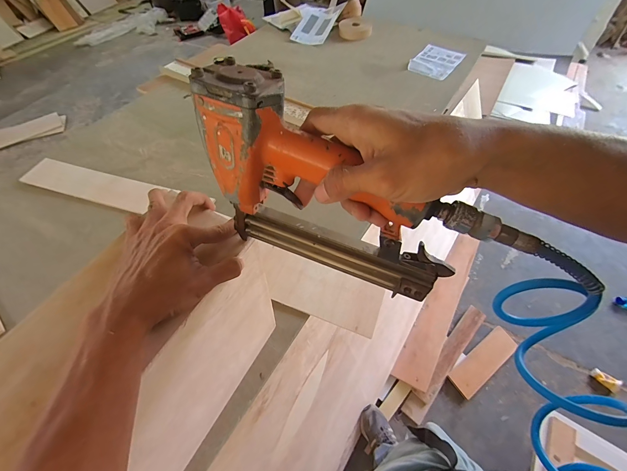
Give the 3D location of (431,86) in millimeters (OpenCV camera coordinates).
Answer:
(520, -655, 1230)

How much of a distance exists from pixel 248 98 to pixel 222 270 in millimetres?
170

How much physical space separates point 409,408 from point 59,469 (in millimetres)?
1305

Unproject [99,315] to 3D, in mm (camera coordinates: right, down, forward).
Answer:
(-179, 67, 234)

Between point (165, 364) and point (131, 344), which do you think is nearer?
point (131, 344)

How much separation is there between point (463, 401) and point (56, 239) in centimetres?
162.7

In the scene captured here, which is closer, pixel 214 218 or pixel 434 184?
pixel 434 184

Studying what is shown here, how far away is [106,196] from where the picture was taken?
35.74 inches

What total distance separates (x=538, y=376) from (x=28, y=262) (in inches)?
76.73

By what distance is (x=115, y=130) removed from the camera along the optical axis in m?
1.12

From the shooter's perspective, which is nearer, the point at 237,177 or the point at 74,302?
the point at 237,177

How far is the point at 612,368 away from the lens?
1210mm

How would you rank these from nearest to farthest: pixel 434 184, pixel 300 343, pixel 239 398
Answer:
1. pixel 434 184
2. pixel 239 398
3. pixel 300 343

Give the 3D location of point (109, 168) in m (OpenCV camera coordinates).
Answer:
(-0.710, -0.231, 0.972)

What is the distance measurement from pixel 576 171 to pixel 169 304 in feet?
1.12

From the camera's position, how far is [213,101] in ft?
0.66

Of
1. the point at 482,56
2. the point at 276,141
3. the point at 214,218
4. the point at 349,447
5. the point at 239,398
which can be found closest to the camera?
the point at 276,141

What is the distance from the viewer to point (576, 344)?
128.7 cm

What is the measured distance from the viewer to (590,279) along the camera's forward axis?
0.682 ft

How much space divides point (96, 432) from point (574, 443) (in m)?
1.37

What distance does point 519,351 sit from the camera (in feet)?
0.88

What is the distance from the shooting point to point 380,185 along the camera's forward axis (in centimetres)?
18.2

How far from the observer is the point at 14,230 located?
834 millimetres
